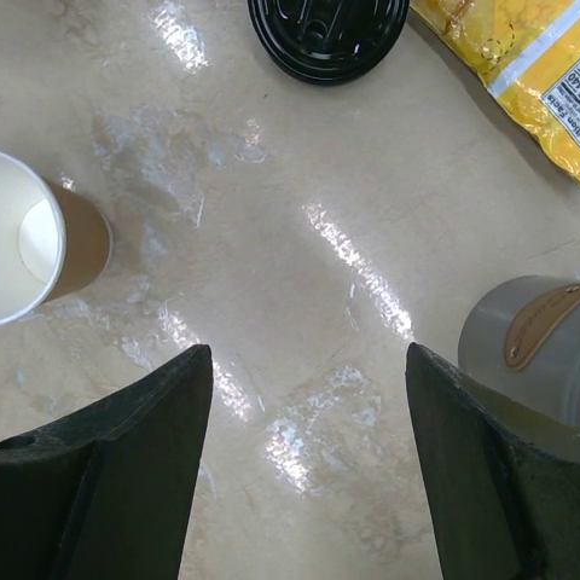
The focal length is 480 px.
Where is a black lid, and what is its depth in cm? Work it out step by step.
Location: (320, 41)
Edge pixels: (261, 42), (394, 42)
Size in the image = 394 - 261 = 133 px
Real size ≈ 7.7 cm
Depth = focal length · real size / size in the image = 480 · 7.7 / 133 = 27.8 cm
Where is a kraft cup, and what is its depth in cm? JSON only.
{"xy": [9, 242], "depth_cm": 31.6}
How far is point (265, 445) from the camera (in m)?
0.331
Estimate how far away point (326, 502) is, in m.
0.335
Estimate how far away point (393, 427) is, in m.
0.330
